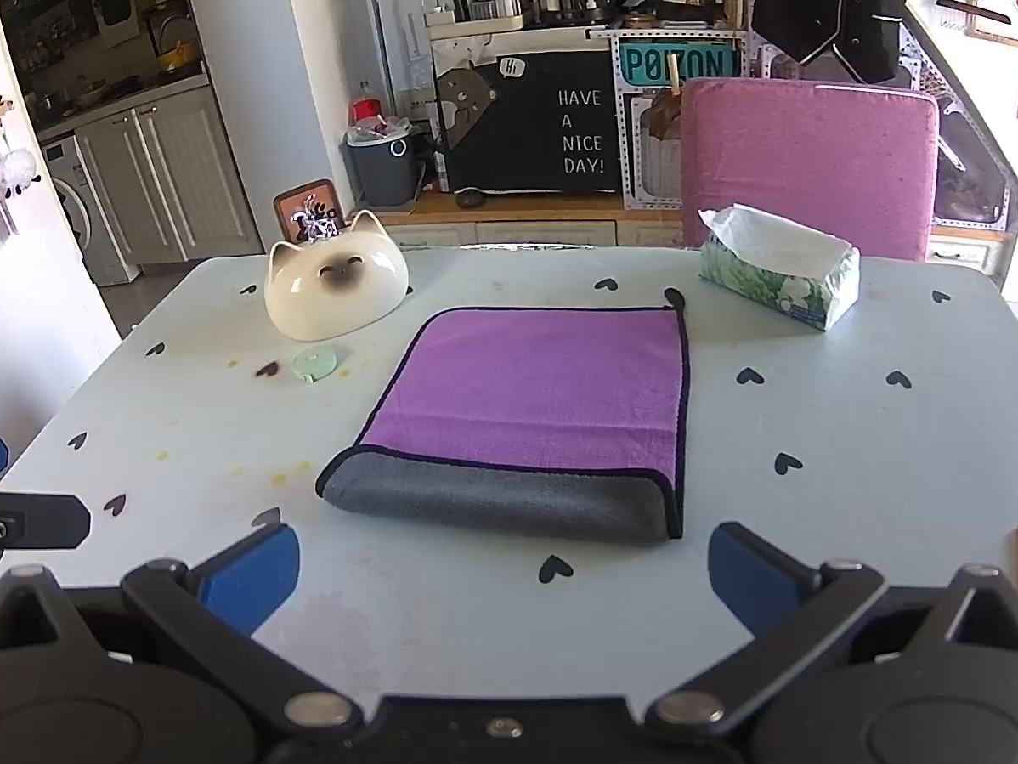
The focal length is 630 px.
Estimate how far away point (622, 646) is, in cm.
38.8
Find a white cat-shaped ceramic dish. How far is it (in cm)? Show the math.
Position in the image: (332, 285)
Opposite edges: (266, 304), (401, 254)
Apparent size = sqrt((401 - 266)^2 + (304 - 254)^2) = 144 px
Actual size ≈ 17.2 cm
Distance from the camera = focal length * actual size / apparent size = 630 * 17.2 / 144 = 75.2 cm
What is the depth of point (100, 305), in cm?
127.7
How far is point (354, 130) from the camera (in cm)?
215.3
